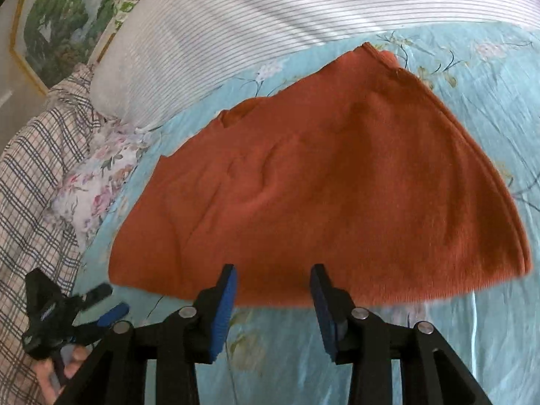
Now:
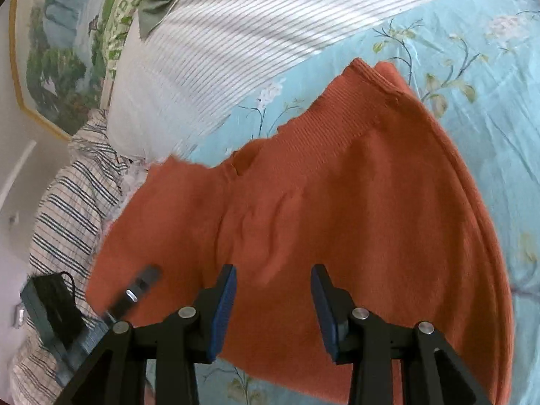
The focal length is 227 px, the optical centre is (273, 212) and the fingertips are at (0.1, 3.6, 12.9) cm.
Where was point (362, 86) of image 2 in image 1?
[368, 61]
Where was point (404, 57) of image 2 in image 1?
[402, 55]
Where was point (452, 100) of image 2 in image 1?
[437, 84]
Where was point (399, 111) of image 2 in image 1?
[399, 82]
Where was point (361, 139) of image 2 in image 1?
[363, 99]
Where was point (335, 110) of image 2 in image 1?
[339, 77]
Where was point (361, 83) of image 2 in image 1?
[368, 59]
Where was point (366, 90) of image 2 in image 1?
[372, 64]
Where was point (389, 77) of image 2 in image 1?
[391, 60]
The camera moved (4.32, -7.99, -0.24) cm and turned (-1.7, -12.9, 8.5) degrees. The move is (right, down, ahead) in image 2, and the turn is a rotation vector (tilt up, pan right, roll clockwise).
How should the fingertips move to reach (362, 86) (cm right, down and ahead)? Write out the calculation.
In image 1: (368, 61)
Lens distortion: too large to triangulate
Estimated depth ≈ 16.1 cm
Right of the camera ≈ 7.5 cm
Down from the camera ≈ -10.7 cm
From the fingertips = (right, down, depth) - fingertips = (7.5, -10.7, 16.1) - (0.1, 3.6, 12.9) = (7.4, -14.3, 3.2) cm
Would the fingertips close on that exact spot? no
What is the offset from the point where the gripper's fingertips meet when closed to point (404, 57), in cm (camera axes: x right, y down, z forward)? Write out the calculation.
In image 1: (402, 55)
Lens distortion: too large to triangulate
Estimated depth ≈ 17.0 cm
Right of the camera ≈ 14.1 cm
Down from the camera ≈ -16.5 cm
From the fingertips = (right, down, depth) - fingertips = (14.1, -16.5, 17.0) - (0.1, 3.6, 12.9) = (14.0, -20.1, 4.1) cm
Would the fingertips close on that exact spot? no
